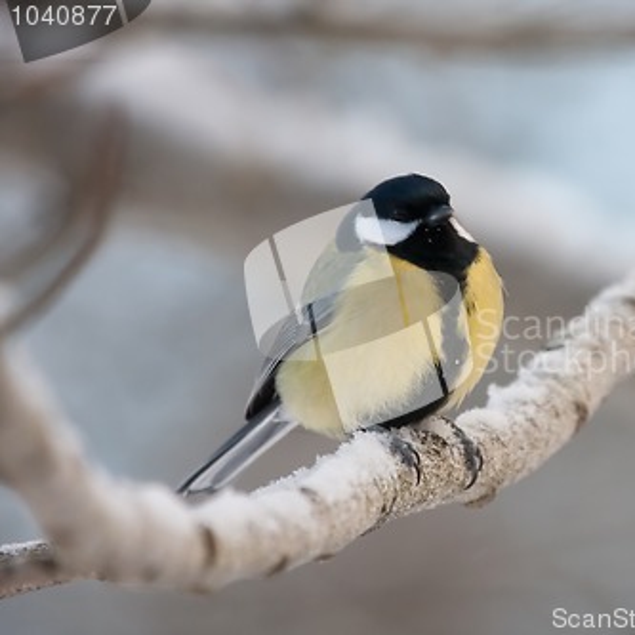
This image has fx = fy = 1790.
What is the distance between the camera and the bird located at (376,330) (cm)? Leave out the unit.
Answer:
52.0
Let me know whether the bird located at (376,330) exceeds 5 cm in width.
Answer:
yes
